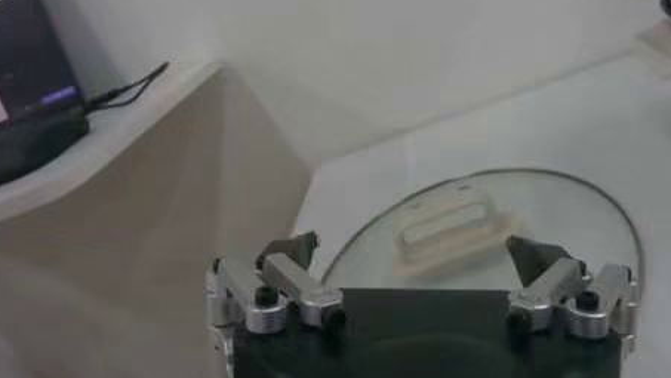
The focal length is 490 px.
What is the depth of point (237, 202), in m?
0.755
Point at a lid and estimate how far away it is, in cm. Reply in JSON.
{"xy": [430, 245], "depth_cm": 39.1}
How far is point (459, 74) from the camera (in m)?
0.668
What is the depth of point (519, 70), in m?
0.662
